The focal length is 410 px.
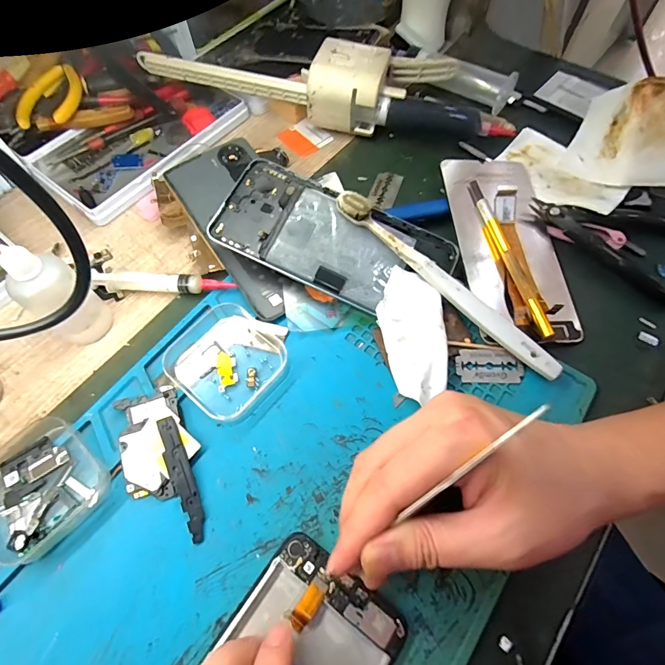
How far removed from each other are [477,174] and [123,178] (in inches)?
11.86

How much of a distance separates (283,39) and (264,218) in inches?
10.50

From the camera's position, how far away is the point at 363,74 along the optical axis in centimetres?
32.6

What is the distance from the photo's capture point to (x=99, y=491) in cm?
23.3

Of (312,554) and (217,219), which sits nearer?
(312,554)

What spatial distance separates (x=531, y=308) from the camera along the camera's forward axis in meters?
0.270

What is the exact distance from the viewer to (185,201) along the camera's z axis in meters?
0.319

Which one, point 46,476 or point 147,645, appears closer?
point 147,645

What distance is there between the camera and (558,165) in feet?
1.120

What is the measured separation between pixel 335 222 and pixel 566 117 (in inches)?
9.82

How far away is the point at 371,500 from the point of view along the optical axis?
179 mm

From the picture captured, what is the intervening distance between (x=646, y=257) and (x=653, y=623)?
35.4 cm

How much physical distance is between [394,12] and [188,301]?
379 mm

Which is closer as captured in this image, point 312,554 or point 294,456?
point 312,554

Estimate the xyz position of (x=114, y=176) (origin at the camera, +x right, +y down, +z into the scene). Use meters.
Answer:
(-0.191, -0.137, 0.356)

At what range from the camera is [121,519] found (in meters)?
0.228

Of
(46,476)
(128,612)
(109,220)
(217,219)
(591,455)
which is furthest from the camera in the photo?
(109,220)

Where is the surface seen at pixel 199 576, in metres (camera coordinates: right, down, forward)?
(-0.071, 0.129, 0.215)

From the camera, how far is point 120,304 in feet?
0.984

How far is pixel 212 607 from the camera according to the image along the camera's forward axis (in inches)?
8.23

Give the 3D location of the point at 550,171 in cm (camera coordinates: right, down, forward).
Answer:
(18.3, -13.4, 34.0)

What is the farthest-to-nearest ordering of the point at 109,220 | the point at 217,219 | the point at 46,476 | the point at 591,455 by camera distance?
1. the point at 109,220
2. the point at 217,219
3. the point at 46,476
4. the point at 591,455
